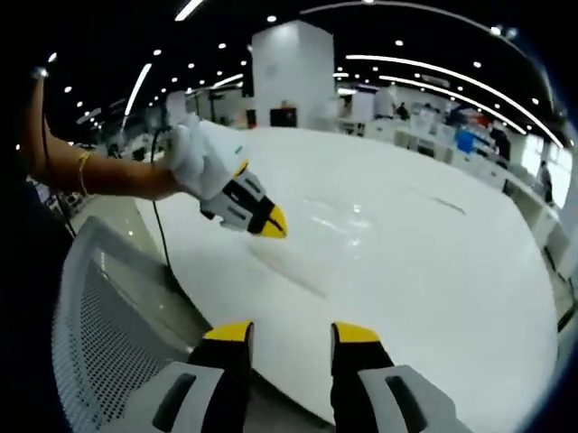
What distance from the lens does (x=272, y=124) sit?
255.8 centimetres

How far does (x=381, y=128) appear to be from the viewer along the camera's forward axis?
75.82 inches

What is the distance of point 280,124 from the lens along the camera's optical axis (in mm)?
2486

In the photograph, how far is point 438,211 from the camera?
0.379 metres

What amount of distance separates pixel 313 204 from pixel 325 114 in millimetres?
2661

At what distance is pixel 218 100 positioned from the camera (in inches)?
167.10

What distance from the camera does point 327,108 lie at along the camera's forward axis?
2344mm

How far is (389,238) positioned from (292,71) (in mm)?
3015

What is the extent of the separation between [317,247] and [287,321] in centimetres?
13.4

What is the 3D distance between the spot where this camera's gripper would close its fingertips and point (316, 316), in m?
0.098

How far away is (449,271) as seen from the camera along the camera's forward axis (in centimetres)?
23.7

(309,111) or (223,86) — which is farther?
(223,86)

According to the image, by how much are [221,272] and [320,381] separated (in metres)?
0.201

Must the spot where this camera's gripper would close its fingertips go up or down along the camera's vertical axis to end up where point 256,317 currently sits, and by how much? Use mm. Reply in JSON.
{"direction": "down", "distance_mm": 50}

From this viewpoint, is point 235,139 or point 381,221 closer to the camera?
point 235,139

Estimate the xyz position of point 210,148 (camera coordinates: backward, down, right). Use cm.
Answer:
(-13.8, -6.8, -6.5)

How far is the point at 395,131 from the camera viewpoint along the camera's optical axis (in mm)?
1830

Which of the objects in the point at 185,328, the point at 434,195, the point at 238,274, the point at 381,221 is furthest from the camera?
the point at 434,195

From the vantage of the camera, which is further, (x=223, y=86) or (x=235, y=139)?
(x=223, y=86)

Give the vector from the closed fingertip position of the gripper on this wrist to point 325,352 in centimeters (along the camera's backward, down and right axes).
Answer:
(-4.7, 7.6, 2.7)

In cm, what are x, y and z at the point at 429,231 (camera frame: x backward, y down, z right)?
(-32.1, 0.1, 28.9)

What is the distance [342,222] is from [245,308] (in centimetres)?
23.5

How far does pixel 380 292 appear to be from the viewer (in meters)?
0.228

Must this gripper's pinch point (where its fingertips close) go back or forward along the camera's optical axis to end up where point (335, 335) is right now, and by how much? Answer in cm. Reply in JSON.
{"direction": "back", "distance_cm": 4.2}

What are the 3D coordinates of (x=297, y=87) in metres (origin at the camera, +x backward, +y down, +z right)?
(-2.297, -2.154, 0.116)

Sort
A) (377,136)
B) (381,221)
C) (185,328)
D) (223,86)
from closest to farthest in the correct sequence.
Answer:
(185,328) < (381,221) < (377,136) < (223,86)

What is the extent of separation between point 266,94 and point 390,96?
2559mm
